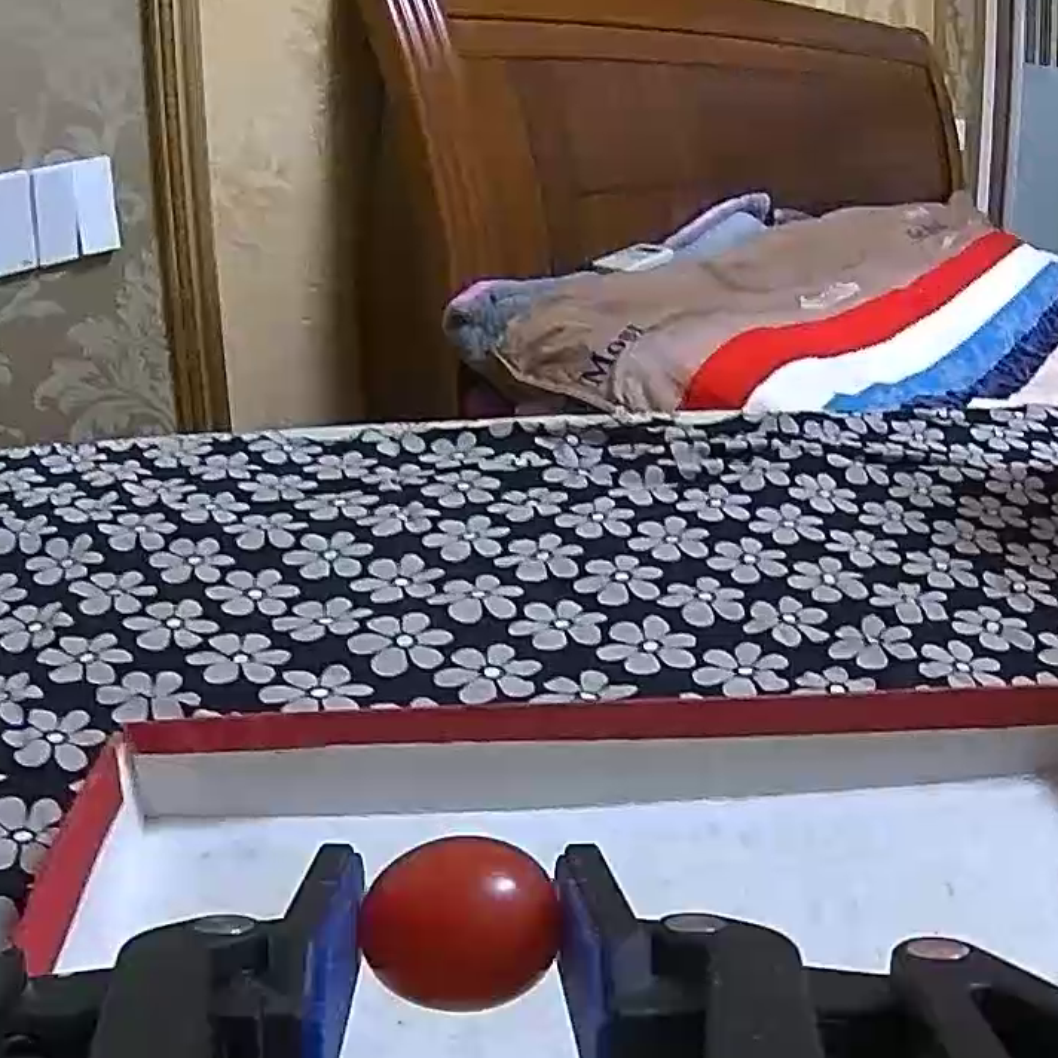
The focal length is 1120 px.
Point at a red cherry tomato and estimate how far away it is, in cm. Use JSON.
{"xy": [464, 914], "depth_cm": 13.0}
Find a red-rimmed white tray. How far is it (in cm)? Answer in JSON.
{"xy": [852, 826], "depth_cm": 31.8}
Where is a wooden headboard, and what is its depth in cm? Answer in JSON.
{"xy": [562, 116], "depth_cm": 131.2}
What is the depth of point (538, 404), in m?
1.13
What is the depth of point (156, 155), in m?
0.99
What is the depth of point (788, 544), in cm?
49.9
